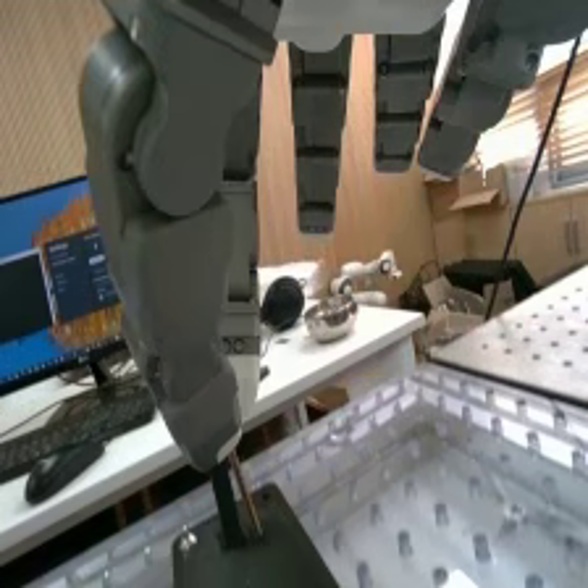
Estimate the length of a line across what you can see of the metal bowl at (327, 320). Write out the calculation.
True size ≈ 10.8 cm
Endpoints: (308, 330), (355, 307)
Size in pixels = sqrt((355 - 308)^2 + (330 - 307)^2) = 52 px
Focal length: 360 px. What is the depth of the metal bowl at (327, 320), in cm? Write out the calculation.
Distance = focal length * true size / size in pixels = 360 * 10.8 / 52 = 74.8 cm
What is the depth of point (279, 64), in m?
2.627
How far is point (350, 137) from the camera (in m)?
2.934
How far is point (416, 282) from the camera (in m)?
3.154
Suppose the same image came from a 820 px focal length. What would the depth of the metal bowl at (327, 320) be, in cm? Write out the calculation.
Distance = focal length * true size / size in pixels = 820 * 10.8 / 52 = 170.3 cm
